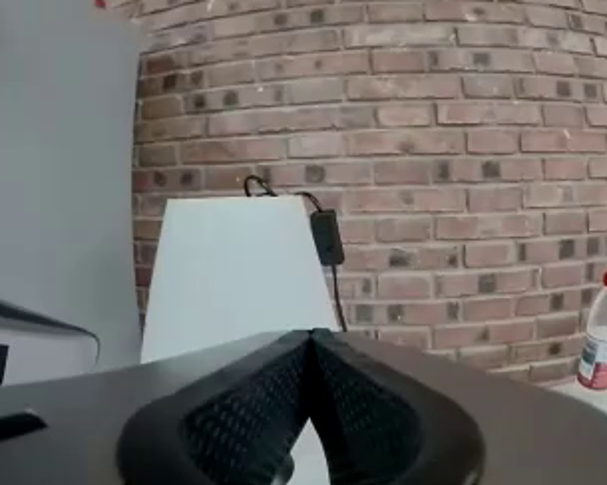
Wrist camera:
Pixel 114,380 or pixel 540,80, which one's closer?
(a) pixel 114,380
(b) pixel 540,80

(a)

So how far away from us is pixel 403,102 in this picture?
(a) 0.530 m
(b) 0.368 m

(a)

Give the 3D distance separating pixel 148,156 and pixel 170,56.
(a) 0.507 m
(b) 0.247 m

(b)

